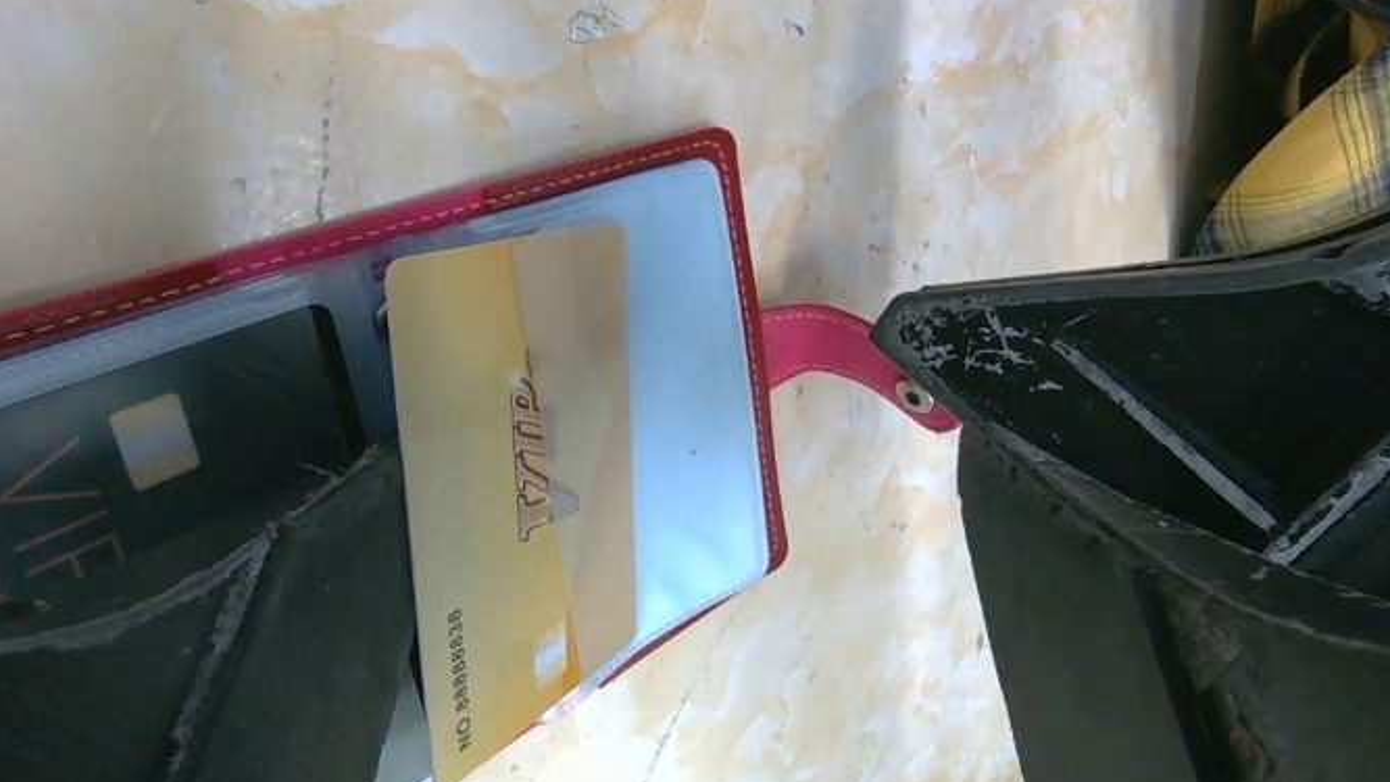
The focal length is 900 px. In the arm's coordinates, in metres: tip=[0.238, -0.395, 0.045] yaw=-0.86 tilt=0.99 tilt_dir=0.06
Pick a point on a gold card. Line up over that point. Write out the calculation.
Gold card: pixel (492, 305)
Spot straight below the gripper: (607, 419)
Offset right in the image ≈ -0.028 m
Offset up in the image ≈ 0.024 m
Image right, in the arm's axes = (cos(yaw), sin(yaw)) = (cos(-0.86), sin(-0.86)) = (0.652, -0.758)
Image up, in the arm's axes = (-sin(yaw), cos(yaw)) = (0.758, 0.652)
Move = offset right * image right + offset up * image up = -0.028 * (0.652, -0.758) + 0.024 * (0.758, 0.652) = (0.000, 0.037) m
Target = tip + move = (0.238, -0.395) + (0.000, 0.037) = (0.238, -0.358) m
Length of the move = sqrt(0.000^2 + 0.037^2) = 0.037 m
Already lined up (within 0.02 m)? 0.037 >= 0.02, so no
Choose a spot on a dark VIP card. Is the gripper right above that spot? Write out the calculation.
Dark VIP card: pixel (44, 489)
Spot straight below the gripper: (607, 419)
Offset right in the image ≈ -0.085 m
Offset up in the image ≈ 0.005 m (measured in the arm's xy plane; from this camera angle, the point appears below the landing spot)
Image right, in the arm's axes = (cos(yaw), sin(yaw)) = (cos(-0.86), sin(-0.86)) = (0.652, -0.758)
Image up, in the arm's axes = (-sin(yaw), cos(yaw)) = (0.758, 0.652)
Move = offset right * image right + offset up * image up = -0.085 * (0.652, -0.758) + 0.005 * (0.758, 0.652) = (-0.052, 0.068) m
Target = tip + move = (0.238, -0.395) + (-0.052, 0.068) = (0.186, -0.327) m
Length of the move = sqrt((-0.052)^2 + 0.068^2) = 0.086 m
Lined up (within 0.02 m)? 0.086 >= 0.02, so no
